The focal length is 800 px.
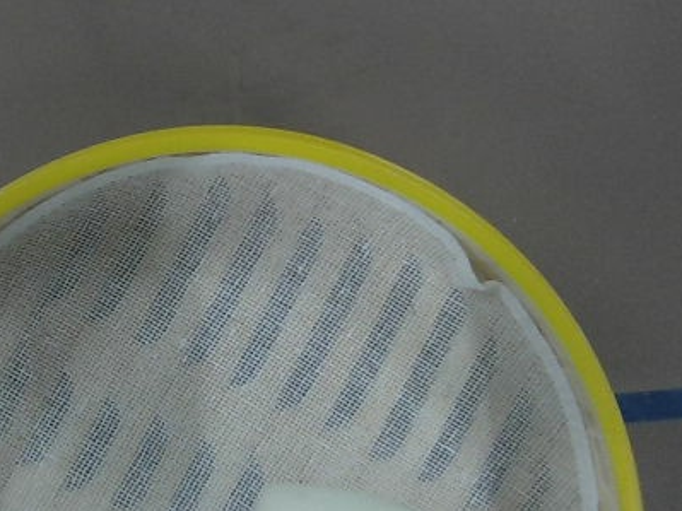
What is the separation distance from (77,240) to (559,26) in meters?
0.170

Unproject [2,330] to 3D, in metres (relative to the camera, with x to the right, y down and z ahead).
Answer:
(-0.102, 0.023, 0.232)

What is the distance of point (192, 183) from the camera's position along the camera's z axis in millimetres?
228

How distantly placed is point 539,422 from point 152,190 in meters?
0.130

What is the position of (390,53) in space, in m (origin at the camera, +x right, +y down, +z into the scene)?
(0.016, -0.067, 0.265)

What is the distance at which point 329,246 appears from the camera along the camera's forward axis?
0.237 metres

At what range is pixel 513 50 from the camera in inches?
10.53

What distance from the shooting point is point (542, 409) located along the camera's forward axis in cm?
23.4

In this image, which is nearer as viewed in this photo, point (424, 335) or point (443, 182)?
point (424, 335)

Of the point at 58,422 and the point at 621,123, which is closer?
the point at 58,422

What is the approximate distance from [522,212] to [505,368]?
0.057 meters

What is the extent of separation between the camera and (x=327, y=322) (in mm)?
239

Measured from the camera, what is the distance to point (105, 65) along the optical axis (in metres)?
0.259

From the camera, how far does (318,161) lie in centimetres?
20.5

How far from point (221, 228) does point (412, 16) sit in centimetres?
9.7

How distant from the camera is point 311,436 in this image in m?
0.238

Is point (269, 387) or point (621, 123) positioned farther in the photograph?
point (621, 123)

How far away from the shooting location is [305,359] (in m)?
0.239

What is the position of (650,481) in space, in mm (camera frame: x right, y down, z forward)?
(100, 74, 270)

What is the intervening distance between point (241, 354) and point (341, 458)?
0.043 meters

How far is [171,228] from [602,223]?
0.460 ft
